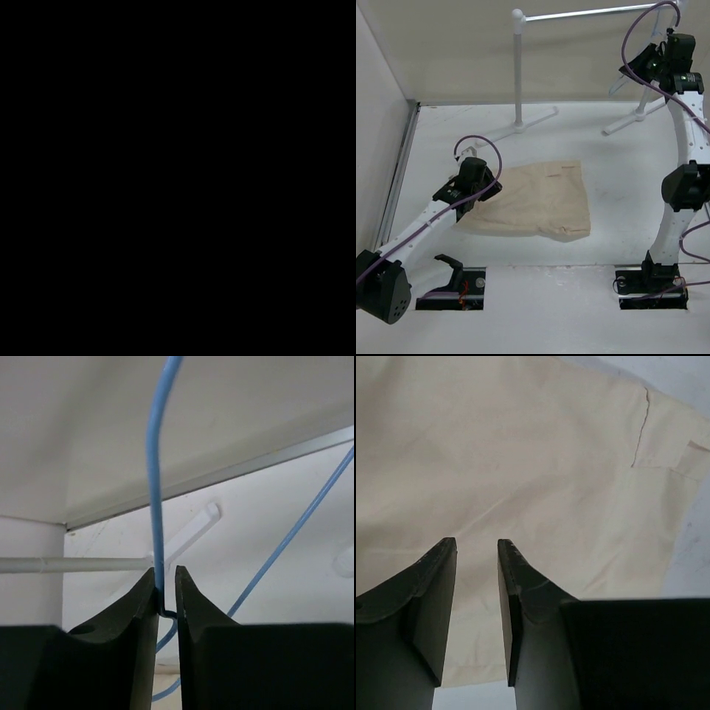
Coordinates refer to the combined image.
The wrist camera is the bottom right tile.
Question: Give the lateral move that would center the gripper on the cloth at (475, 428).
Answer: 0.6 centimetres left

